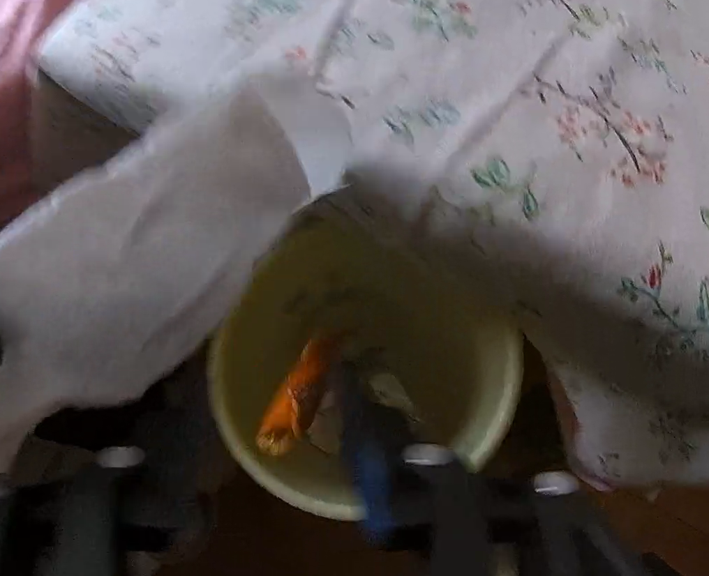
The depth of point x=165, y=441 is 7.7 cm.
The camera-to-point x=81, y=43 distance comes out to 16.9 cm.
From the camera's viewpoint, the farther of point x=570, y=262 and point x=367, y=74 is point x=367, y=74.
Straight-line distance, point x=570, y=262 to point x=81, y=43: 24.5 cm.
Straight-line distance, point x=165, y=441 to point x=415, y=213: 8.7 cm.
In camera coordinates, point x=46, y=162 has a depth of 24.6 cm.
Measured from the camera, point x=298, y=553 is 43.5 cm away.
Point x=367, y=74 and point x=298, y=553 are 49.5 cm apart.
